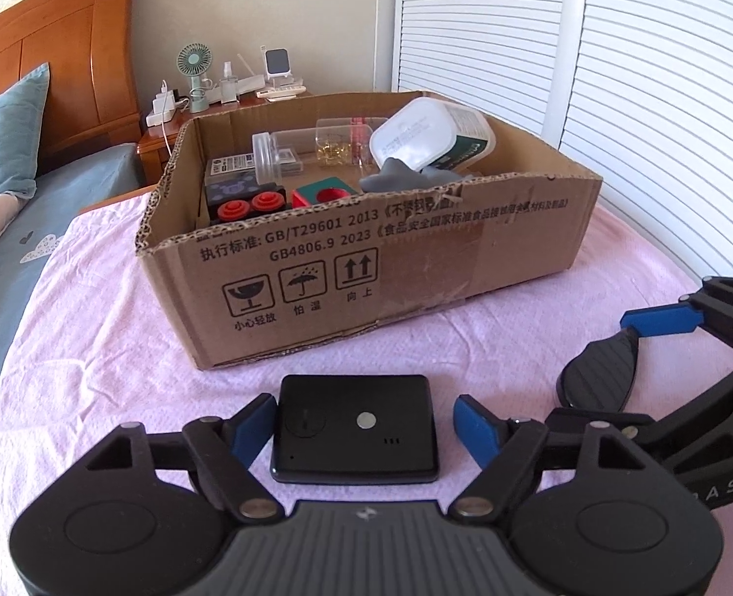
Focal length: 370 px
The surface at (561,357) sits 182 mm from the camera.
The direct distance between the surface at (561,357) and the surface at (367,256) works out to 122 mm.
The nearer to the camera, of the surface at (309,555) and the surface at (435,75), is the surface at (309,555).
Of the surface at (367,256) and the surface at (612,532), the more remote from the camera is the surface at (367,256).
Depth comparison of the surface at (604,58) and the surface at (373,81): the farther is the surface at (373,81).
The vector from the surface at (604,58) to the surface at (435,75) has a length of 613 mm.
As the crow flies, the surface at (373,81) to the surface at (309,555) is 1391 mm.
